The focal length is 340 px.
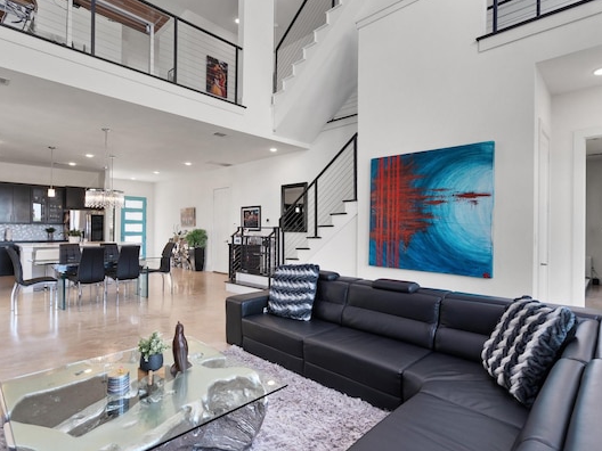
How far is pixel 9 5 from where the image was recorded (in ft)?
13.8

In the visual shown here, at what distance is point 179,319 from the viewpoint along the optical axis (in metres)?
4.63

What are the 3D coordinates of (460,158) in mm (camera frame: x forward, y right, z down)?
(4021, 1832, -769)

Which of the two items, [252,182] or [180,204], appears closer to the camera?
[252,182]

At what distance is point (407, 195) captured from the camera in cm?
441

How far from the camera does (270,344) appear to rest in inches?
121

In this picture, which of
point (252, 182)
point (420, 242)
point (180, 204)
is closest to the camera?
point (420, 242)

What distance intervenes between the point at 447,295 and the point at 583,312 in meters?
0.82

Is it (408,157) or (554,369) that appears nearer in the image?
(554,369)

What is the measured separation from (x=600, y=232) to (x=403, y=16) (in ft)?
21.3

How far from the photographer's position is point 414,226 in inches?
170

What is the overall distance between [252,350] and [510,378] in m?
2.16

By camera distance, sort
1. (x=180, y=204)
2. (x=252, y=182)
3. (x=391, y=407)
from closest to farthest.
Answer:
(x=391, y=407)
(x=252, y=182)
(x=180, y=204)

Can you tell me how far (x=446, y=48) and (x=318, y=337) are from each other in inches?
148

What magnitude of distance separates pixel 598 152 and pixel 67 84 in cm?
836

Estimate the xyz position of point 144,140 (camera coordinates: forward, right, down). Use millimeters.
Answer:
(6329, -2969, -1602)

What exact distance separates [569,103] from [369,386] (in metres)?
4.26

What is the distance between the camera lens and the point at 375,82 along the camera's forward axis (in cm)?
485

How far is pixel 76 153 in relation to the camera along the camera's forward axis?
739cm

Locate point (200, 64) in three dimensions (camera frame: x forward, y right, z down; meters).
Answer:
(7.46, -2.23, -3.55)

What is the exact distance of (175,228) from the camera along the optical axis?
36.2 feet

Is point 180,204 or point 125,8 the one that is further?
point 180,204

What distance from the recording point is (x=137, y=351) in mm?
2425
